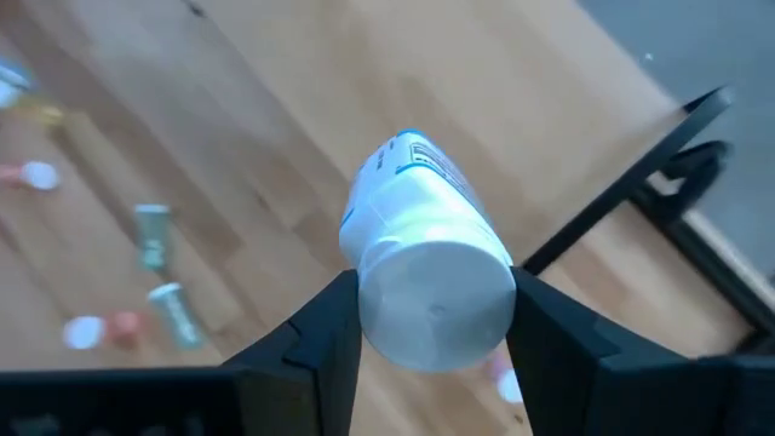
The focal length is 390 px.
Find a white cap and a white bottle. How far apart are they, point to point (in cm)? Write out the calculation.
White cap: pixel (85, 328), depth ≈ 38.6 cm
White bottle: pixel (424, 248), depth ≈ 8.8 cm
Gap across the image ≈ 33.3 cm
Depth gap = 38.6 − 8.8 = 29.8 cm
Straight-line distance = √(gap across the image² + depth gap²) = √(33.3² + 29.8²) = 44.7 cm
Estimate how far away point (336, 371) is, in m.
0.076
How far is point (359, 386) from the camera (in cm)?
38.4
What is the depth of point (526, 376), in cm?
8.6
